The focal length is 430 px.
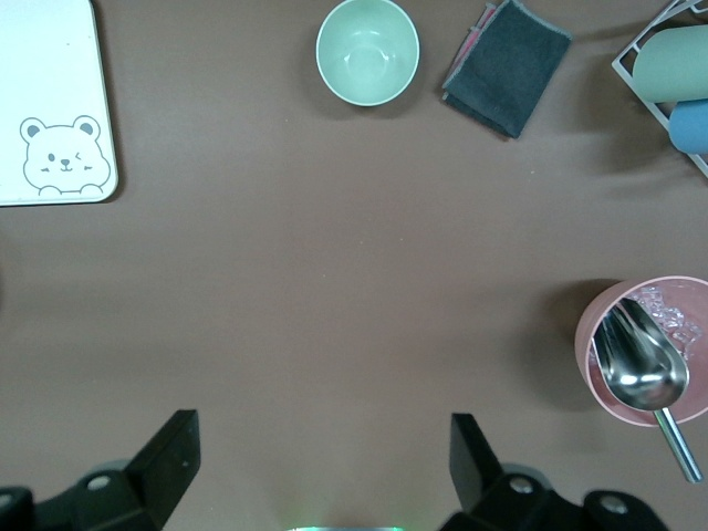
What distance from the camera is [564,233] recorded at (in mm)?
587

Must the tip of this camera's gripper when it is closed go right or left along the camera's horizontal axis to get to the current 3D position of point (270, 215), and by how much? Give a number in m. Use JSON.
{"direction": "left", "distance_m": 0.106}

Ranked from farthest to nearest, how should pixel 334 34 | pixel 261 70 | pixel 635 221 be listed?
pixel 635 221
pixel 261 70
pixel 334 34

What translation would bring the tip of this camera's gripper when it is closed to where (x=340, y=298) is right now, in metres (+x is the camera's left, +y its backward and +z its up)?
(0.013, -0.439, 0.016)

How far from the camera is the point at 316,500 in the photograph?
0.662m

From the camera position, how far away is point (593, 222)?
585 millimetres

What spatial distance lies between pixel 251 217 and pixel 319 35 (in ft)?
0.790

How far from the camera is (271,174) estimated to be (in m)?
0.571

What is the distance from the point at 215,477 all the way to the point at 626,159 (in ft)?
2.461

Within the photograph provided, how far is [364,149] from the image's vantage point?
0.566m

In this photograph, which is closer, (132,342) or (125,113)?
(125,113)

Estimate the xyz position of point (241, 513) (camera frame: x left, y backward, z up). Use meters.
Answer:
(0.181, -0.667, -0.387)

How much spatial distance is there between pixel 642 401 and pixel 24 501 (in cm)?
63.1

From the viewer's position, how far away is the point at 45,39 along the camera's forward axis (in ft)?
1.759

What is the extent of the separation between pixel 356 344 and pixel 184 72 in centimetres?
43.0

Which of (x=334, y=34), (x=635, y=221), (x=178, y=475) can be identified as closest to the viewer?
(x=178, y=475)

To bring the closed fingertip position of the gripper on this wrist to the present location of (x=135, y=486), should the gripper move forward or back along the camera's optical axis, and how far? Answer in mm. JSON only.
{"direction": "back", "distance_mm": 52}

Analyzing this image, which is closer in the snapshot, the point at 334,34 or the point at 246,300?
the point at 334,34

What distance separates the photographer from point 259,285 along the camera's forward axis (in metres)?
0.599

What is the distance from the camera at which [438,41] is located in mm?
542

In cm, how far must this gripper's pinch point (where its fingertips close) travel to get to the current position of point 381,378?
47.5

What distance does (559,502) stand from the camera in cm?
10.5

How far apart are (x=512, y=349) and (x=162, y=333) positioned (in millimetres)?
506

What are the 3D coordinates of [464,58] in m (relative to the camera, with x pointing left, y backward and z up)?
(-0.133, -0.526, 0.259)

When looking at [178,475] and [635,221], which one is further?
[635,221]

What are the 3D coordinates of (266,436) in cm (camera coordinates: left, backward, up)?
(13.7, -64.2, -25.5)

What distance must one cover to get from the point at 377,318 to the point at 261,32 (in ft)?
1.329
